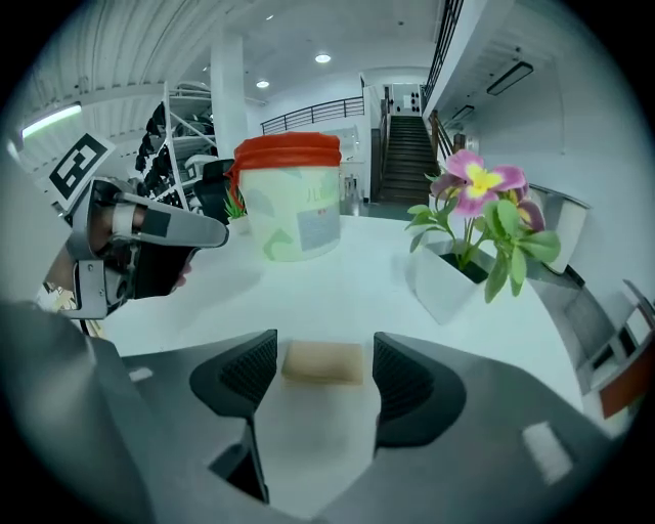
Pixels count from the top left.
> What's the spatial distance between the point at x=368, y=157 and the tan block at x=322, y=364? (Unit: inches) A rough figure will do.
113 inches
> Give me the depth of the tan block at x=322, y=364. (Unit: inches) A rough figure will do.
4 inches
> does the camera sit more than 6 inches from the point at x=352, y=378
nope
> Say whether the point at x=368, y=157 is located less than 50 inches from the camera that shot this.
nope
